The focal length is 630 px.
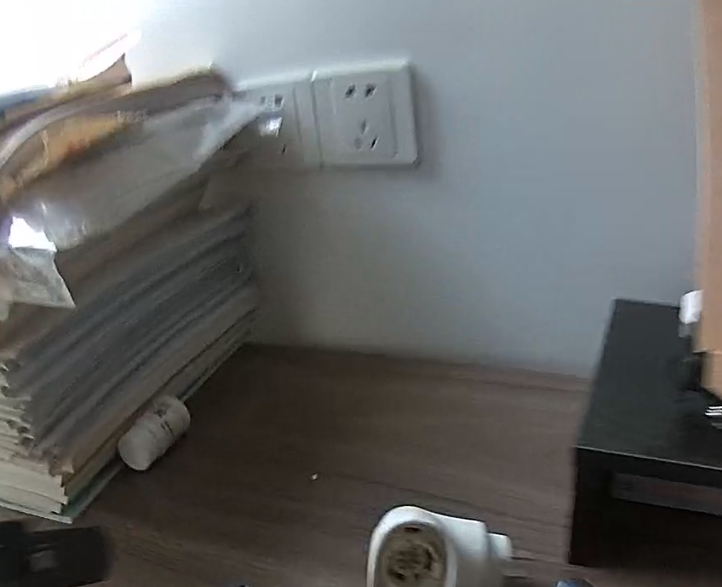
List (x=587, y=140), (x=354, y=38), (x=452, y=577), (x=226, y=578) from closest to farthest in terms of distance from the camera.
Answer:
(x=452, y=577) → (x=226, y=578) → (x=587, y=140) → (x=354, y=38)

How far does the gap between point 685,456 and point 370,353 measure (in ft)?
1.139

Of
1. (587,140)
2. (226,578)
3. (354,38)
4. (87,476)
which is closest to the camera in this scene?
(226,578)

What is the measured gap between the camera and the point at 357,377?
530 millimetres

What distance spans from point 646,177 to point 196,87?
1.145ft

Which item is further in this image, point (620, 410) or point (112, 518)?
point (112, 518)

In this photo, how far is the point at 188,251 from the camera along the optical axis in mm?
487

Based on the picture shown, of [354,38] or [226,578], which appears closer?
[226,578]

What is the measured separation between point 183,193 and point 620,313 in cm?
35.2

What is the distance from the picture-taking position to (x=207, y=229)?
513mm

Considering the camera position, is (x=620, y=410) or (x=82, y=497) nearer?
(x=620, y=410)

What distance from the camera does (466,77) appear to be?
455 mm

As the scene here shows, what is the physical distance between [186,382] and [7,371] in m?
0.187

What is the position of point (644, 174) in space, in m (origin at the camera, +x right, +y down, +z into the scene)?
(0.198, -0.094, 0.420)

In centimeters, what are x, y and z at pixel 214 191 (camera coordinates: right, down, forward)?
(-13.2, -9.6, 56.5)

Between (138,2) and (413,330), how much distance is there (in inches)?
16.50

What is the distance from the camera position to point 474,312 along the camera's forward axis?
1.706 feet

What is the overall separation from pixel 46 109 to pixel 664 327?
16.06 inches

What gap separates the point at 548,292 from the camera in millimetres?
485

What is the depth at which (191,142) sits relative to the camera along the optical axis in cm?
42.8

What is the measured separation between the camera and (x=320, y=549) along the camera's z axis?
33.8cm

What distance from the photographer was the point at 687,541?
298mm

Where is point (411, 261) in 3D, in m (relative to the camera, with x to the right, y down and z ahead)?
(0.042, -0.027, 0.529)
